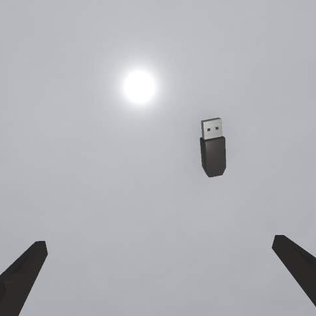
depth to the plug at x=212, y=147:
5.5 inches
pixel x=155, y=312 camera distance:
8.1 inches
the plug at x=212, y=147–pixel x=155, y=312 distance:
6.8 inches
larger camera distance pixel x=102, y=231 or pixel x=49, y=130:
pixel x=102, y=231
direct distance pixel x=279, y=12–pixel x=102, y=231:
7.3 inches
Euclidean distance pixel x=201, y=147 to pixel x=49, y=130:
3.9 inches
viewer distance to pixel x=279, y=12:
5.0 inches
